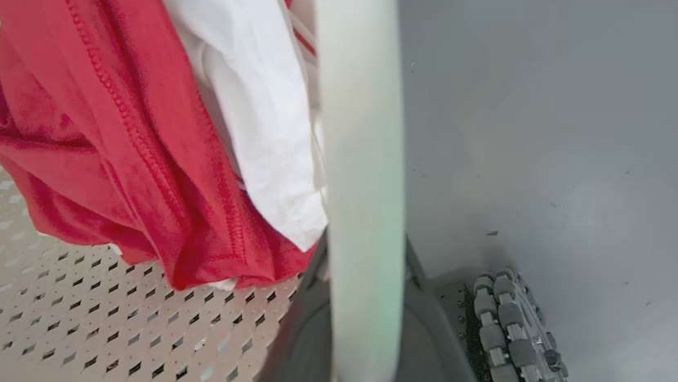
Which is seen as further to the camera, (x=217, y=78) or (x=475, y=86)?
(x=475, y=86)

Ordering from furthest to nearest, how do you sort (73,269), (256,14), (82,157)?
1. (73,269)
2. (82,157)
3. (256,14)

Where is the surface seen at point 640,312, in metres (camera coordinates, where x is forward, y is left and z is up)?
(0.250, -0.198, -0.080)

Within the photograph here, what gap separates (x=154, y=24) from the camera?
0.501 feet

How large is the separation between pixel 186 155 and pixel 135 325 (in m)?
0.104

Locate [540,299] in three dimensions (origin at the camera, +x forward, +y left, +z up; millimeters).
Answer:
(266, -137, -74)

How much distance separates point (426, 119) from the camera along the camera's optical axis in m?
0.233

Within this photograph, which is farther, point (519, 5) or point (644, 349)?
point (644, 349)

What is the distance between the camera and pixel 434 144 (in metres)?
0.238

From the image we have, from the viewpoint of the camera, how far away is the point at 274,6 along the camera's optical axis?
15.0cm

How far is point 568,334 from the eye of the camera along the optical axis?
272 millimetres

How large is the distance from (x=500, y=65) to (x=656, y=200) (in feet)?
0.392

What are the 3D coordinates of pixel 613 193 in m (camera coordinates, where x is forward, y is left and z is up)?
(0.222, -0.157, -0.001)

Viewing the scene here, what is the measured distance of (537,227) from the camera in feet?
0.798

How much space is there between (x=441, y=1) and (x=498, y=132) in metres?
0.076

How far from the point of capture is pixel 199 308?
214 mm

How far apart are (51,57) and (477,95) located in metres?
0.196

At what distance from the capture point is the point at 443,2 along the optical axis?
20.6cm

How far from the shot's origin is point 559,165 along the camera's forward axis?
0.735 ft

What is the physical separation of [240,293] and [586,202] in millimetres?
205

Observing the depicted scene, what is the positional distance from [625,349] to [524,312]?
0.110m

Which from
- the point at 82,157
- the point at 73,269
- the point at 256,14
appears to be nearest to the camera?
the point at 256,14

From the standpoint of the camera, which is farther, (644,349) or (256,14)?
(644,349)
